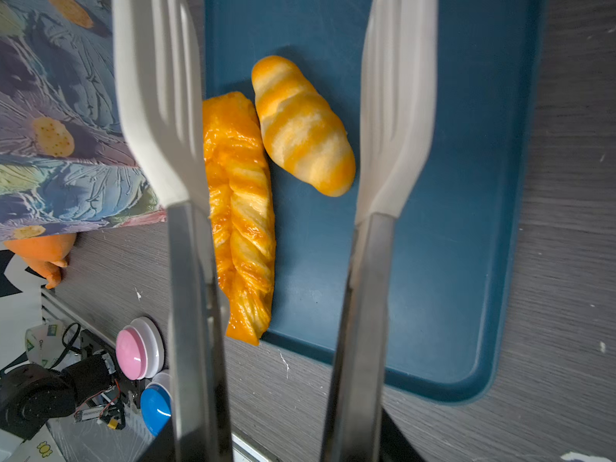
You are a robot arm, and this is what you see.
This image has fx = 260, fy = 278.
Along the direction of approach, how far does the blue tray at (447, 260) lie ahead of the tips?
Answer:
9.9cm.
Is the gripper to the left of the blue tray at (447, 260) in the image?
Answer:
Yes.
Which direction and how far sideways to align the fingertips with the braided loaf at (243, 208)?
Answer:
3.0cm to the left.
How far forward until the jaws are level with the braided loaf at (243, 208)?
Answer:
15.6cm.
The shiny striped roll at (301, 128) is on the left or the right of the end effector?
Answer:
Right.
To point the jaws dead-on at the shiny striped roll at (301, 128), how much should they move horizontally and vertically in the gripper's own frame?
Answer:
1.9cm to the right, 6.6cm up.
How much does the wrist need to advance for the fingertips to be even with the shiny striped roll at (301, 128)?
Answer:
15.0cm.
